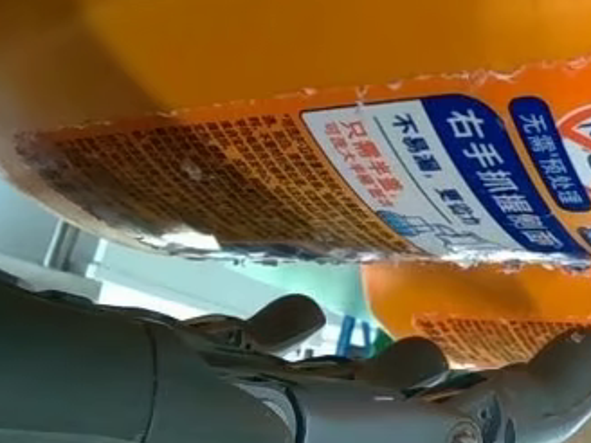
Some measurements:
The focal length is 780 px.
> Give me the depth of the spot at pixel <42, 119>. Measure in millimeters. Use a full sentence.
The spot at pixel <42, 119> appears at a camera distance of 126mm.
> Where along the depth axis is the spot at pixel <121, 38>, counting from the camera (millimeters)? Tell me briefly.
The camera depth at the spot at pixel <121, 38> is 108mm.
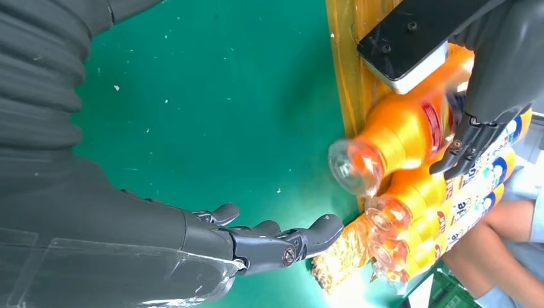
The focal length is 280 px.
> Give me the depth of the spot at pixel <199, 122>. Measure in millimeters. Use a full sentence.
The spot at pixel <199, 122> appears at a camera distance of 210mm.
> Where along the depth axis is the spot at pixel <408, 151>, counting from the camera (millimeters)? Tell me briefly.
The camera depth at the spot at pixel <408, 151> is 279mm.
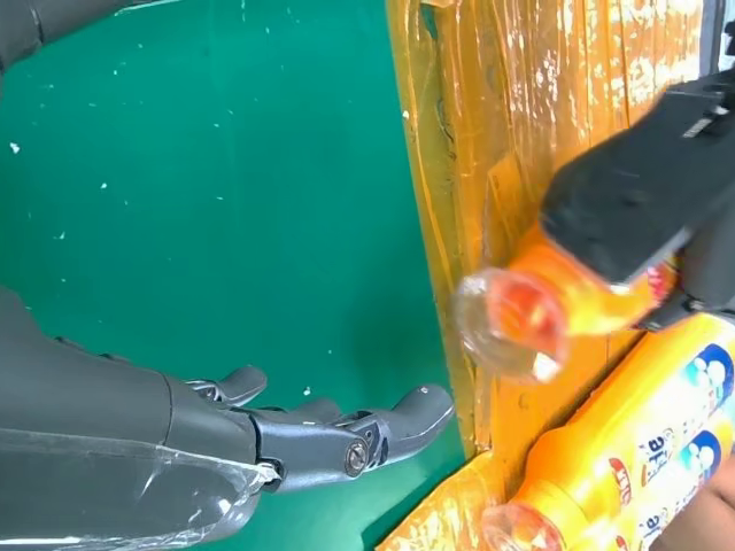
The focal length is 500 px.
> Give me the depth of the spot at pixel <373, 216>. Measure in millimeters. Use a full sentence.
The spot at pixel <373, 216> appears at a camera distance of 262mm.
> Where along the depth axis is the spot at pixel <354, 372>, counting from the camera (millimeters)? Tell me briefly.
The camera depth at the spot at pixel <354, 372> is 280mm.
